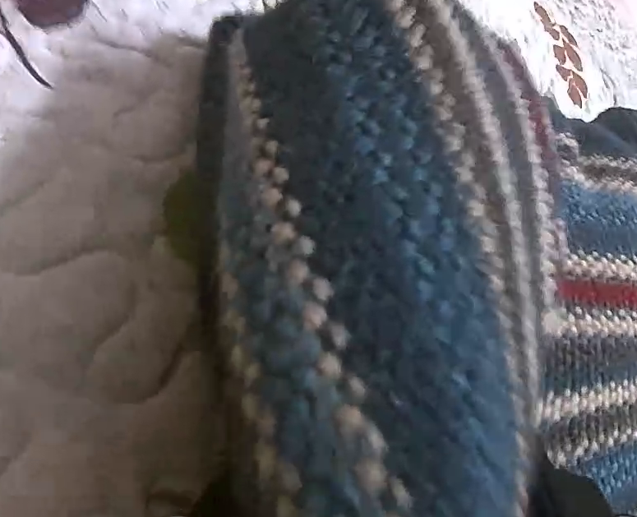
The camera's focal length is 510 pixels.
Q: Is pixel (138, 34) out past 300 millimetres from the camera? (yes/no)
A: No
Q: Pixel (579, 59) vs pixel (179, 434): is the first one nearer the camera? (yes/no)
A: No
Q: Pixel (24, 242) — depth, in millimetres? Tell me briefly.
A: 100 millimetres.
Q: I want to know how far pixel (44, 260) is from pixel (138, 34). Use millimetres. Tell me briefly.
A: About 74 millimetres.
Q: Need depth of pixel (117, 409) from the camera. Use millimetres. Tell me briefly.
A: 102 millimetres, roughly.
